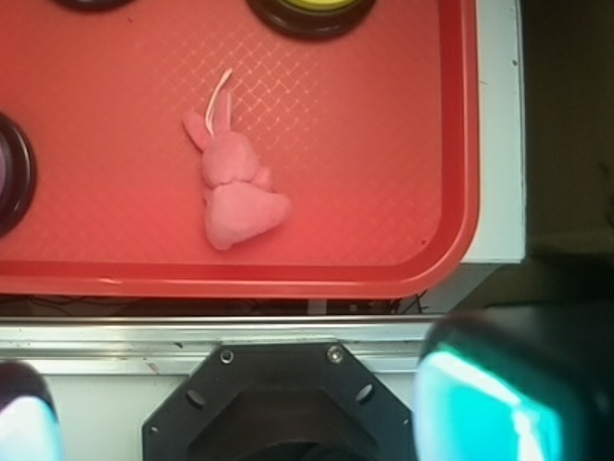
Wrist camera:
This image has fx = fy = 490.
- the pink bunny @ column 235, row 183 depth: 10.2 inches.
